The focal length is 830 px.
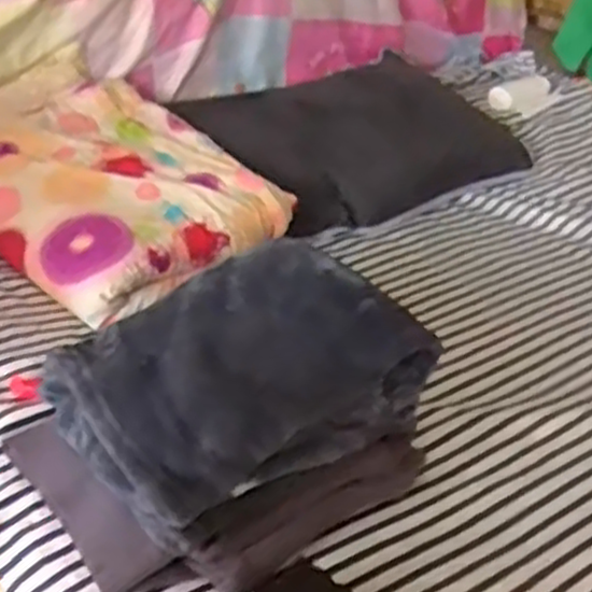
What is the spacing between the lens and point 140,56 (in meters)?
1.348

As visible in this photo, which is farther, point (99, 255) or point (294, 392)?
point (99, 255)

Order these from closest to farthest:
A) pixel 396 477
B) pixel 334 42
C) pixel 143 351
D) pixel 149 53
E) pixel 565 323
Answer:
pixel 143 351 < pixel 396 477 < pixel 565 323 < pixel 149 53 < pixel 334 42

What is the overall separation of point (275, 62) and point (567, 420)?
0.864 metres

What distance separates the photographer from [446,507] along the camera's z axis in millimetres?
850

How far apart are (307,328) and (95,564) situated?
0.269m

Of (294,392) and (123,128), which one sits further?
(123,128)

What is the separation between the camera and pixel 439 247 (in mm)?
1295

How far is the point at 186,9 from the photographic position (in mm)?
1338

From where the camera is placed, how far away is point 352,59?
1.637 m

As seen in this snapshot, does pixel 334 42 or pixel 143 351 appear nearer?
pixel 143 351

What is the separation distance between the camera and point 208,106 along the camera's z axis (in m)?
1.378

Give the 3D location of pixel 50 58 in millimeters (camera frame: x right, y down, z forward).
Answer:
(-384, -370, 1250)

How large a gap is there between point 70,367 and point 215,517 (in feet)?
0.614

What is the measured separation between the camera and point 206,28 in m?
1.384

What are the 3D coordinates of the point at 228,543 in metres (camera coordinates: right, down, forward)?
(-0.057, 0.208, 0.704)

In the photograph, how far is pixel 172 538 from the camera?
0.664 m

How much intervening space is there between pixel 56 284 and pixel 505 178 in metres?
0.809

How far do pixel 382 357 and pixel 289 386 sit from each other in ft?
0.325

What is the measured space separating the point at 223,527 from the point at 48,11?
0.864 m

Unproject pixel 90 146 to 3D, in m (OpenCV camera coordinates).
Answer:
(-0.286, -0.208, 1.128)

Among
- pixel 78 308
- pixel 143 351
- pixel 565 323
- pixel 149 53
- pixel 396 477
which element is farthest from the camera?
pixel 149 53

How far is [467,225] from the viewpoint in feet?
4.418
